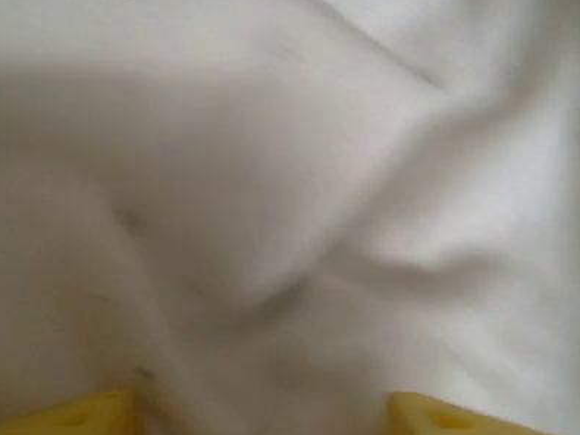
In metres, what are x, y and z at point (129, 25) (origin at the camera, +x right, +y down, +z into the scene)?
(-0.032, -0.039, 0.114)

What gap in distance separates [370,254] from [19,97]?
88 mm

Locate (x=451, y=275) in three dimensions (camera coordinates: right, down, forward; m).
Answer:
(0.044, 0.016, 0.163)

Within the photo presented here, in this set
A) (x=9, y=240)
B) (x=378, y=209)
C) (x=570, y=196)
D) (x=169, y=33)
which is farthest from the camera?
(x=570, y=196)

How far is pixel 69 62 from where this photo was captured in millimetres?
106

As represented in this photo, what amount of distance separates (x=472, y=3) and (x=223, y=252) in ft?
0.39

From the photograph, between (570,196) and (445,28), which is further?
(570,196)

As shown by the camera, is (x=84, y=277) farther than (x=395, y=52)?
No

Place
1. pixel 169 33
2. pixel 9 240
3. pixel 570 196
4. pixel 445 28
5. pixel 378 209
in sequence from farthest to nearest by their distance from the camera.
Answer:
1. pixel 570 196
2. pixel 445 28
3. pixel 378 209
4. pixel 169 33
5. pixel 9 240

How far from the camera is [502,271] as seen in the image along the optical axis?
0.18 meters

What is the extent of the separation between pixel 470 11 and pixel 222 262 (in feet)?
0.39

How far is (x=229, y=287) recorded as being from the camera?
0.12m

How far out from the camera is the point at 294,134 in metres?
0.14

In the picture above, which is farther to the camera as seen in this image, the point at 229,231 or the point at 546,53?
the point at 546,53

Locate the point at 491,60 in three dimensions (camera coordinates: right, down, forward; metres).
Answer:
(0.063, -0.049, 0.185)

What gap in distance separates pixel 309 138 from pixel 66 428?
84 millimetres

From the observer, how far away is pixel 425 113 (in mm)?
160

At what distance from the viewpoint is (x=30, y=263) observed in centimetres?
9.8

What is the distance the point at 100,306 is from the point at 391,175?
0.273 feet

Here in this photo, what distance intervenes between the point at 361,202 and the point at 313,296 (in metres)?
0.03

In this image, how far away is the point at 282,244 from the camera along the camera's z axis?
0.13m

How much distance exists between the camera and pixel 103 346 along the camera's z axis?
0.10 meters

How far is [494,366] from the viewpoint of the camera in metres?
0.17
